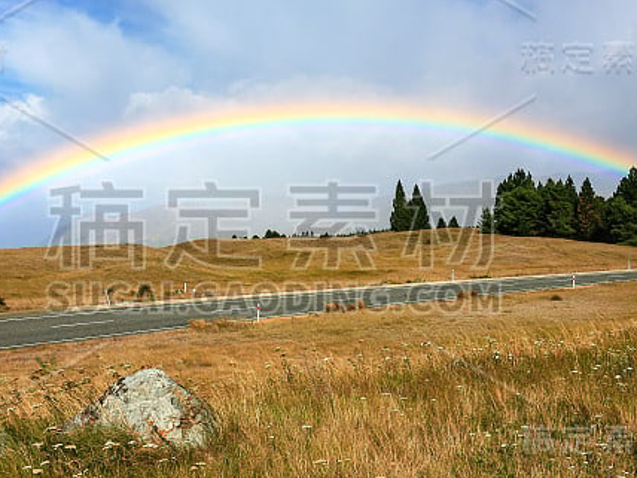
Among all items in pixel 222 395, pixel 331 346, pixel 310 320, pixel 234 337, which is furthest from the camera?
pixel 310 320

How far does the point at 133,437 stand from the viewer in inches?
223

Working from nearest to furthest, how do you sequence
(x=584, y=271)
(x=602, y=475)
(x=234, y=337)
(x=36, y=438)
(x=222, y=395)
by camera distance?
(x=602, y=475) → (x=36, y=438) → (x=222, y=395) → (x=234, y=337) → (x=584, y=271)

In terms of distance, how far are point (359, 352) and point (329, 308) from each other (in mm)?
16302

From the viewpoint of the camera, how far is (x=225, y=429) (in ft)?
20.7

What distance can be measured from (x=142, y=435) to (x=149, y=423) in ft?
0.47

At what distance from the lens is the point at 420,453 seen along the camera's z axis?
535 centimetres

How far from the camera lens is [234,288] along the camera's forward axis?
55.4m

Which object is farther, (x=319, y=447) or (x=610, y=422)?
(x=610, y=422)

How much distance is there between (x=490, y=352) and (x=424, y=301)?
26.0 meters

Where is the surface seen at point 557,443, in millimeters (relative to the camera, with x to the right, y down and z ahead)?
(2253, 1956, 5797)

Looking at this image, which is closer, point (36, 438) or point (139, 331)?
point (36, 438)

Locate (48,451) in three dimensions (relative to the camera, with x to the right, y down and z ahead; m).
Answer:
(-2.64, 2.08, 5.48)

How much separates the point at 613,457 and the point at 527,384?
329 cm

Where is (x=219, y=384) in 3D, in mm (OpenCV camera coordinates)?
(-1916, 2807, 11075)

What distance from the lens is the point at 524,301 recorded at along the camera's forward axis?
3615cm

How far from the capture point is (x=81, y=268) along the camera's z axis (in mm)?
73624

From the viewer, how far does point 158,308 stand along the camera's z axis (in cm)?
3693

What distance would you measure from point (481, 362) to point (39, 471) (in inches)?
302

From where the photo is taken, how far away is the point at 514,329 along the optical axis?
62.9ft

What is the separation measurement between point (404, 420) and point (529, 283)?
163 feet

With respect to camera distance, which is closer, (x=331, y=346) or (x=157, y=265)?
(x=331, y=346)

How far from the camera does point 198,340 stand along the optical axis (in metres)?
21.5
